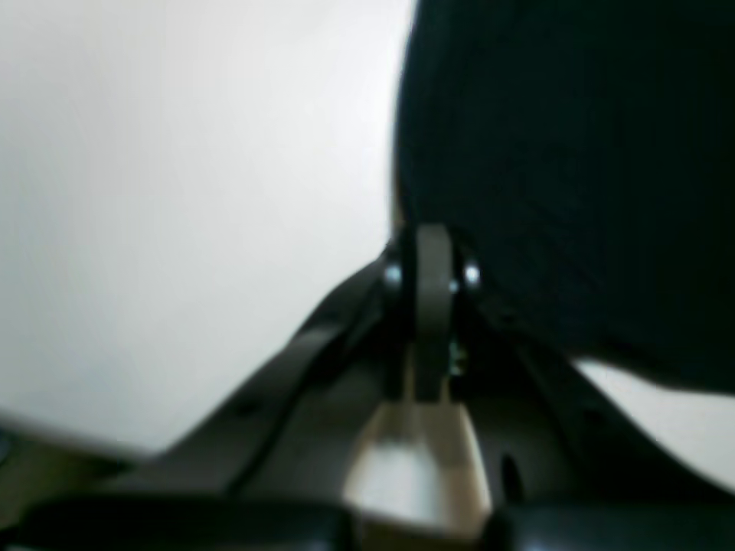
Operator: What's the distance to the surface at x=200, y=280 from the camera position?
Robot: about 12.9cm
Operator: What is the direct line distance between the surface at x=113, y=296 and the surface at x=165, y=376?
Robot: about 2.9cm
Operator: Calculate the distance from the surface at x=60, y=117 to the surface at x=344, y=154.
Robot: about 9.0cm
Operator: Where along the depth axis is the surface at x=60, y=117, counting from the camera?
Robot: about 14.2cm
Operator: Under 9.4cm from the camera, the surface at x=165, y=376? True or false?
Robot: false
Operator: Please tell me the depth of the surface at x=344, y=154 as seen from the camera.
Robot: about 13.2cm
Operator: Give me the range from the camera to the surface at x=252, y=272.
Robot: about 12.7cm
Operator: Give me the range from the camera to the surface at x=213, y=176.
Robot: about 13.4cm
